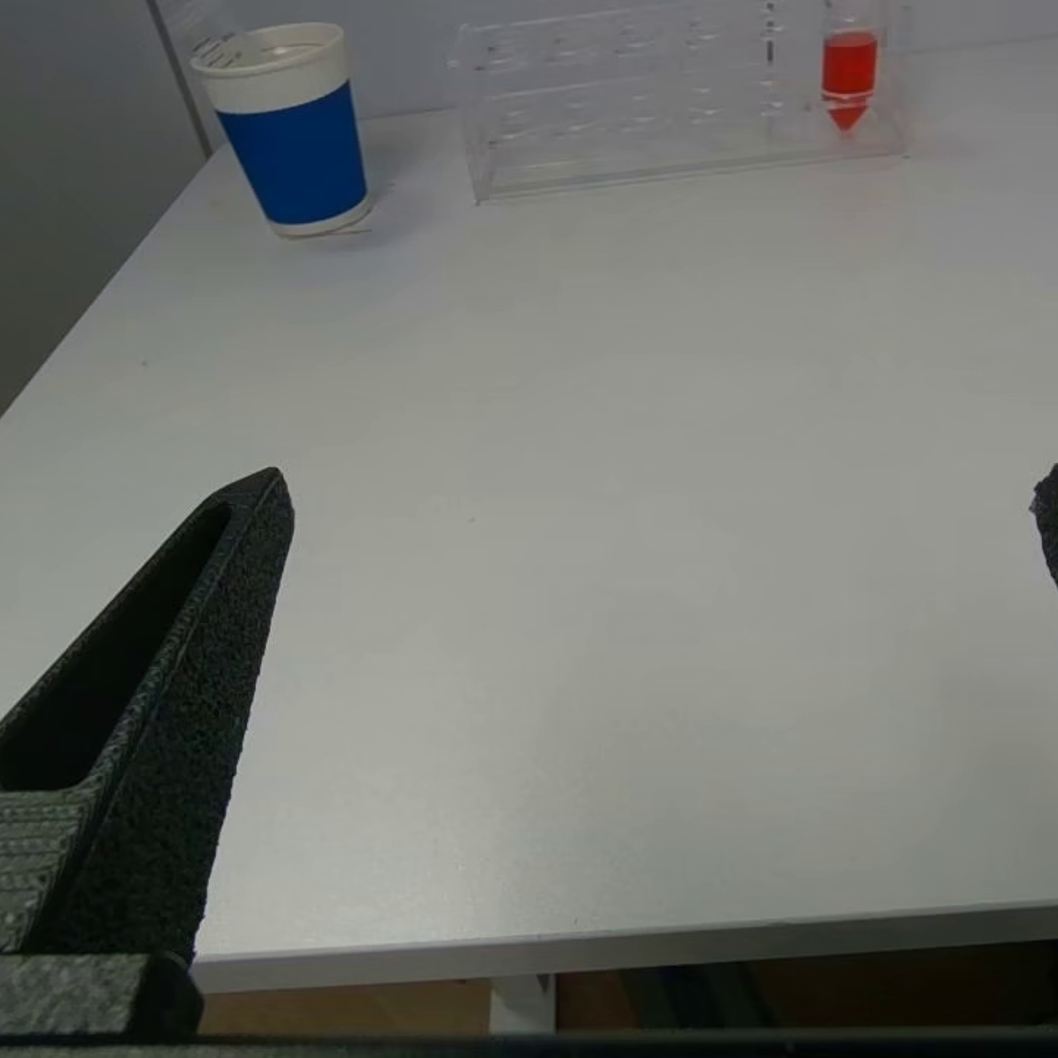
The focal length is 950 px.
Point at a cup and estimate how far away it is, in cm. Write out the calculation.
Location: (276, 75)
Edges: (229, 140), (356, 121)
Apparent size = √((356 - 229)² + (140 - 121)²) = 128 px
True size ≈ 6.7 cm
Distance from the camera = focal length · true size / apparent size = 950 · 6.7 / 128 = 49.7 cm
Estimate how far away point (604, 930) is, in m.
0.215
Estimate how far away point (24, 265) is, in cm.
83.4
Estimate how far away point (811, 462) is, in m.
0.330
